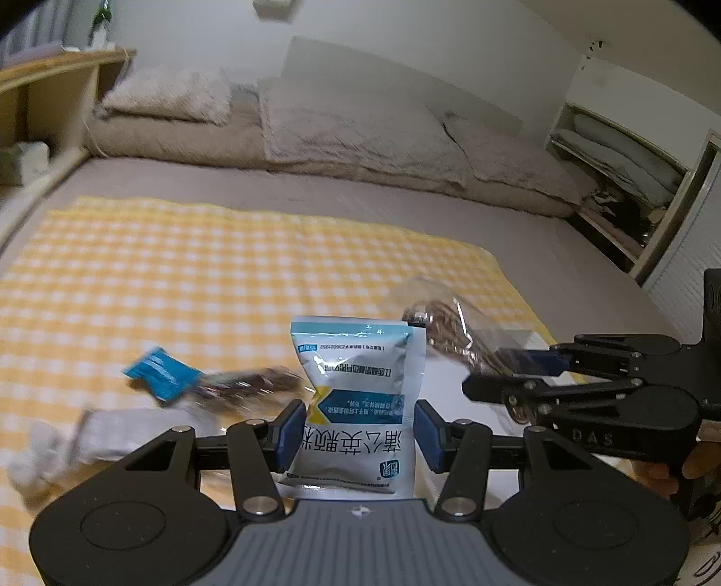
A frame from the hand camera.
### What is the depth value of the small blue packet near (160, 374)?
approx. 29.4 cm

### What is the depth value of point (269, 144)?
approx. 78.7 cm

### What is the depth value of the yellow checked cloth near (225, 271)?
approx. 48.5 cm

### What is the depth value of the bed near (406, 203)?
approx. 90.3 cm

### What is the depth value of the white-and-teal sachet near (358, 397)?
approx. 14.3 cm

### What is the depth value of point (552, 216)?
approx. 131.6 cm

